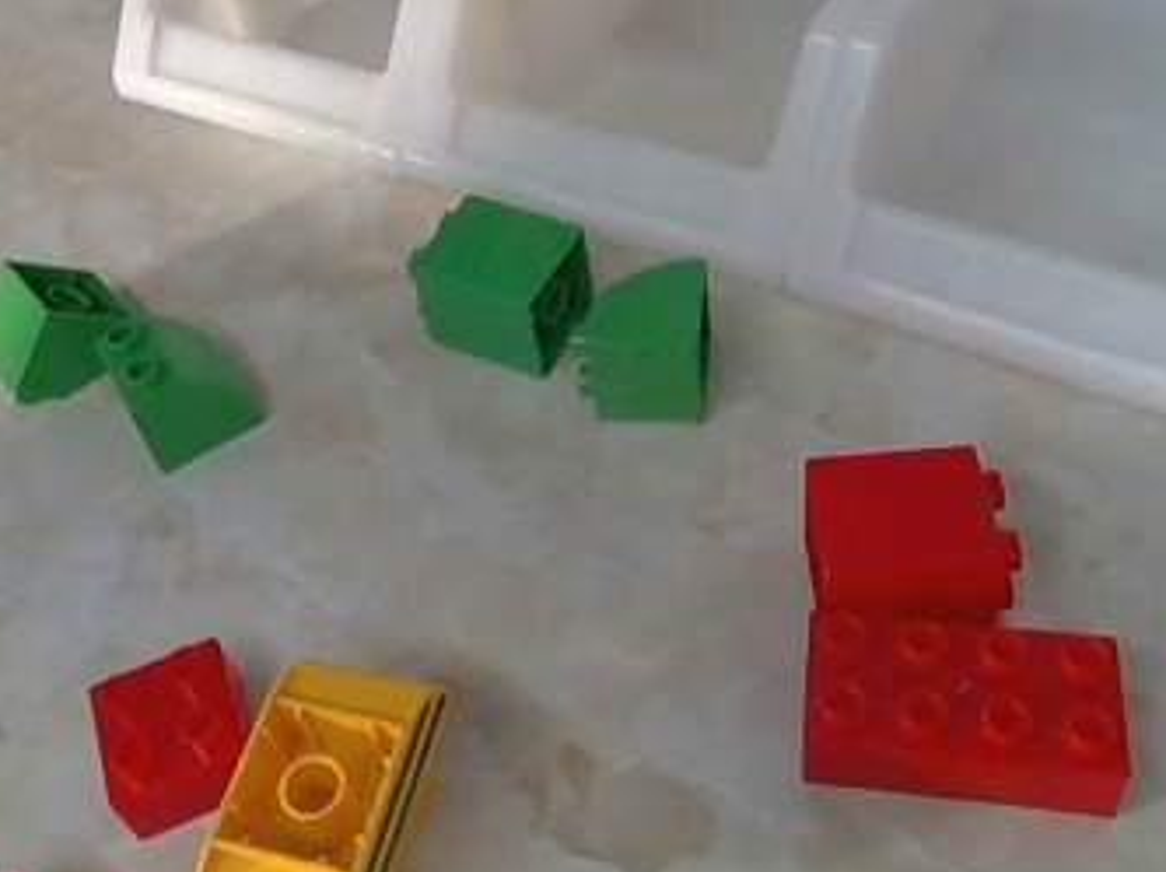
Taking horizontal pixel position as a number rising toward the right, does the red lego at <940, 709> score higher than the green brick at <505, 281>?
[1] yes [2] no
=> [1] yes
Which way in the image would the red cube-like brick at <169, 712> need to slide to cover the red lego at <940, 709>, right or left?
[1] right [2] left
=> [1] right
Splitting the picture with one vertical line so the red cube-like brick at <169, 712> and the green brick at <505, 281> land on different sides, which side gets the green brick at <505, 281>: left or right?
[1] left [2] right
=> [2] right
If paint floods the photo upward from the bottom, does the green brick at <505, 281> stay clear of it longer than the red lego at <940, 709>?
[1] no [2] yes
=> [2] yes
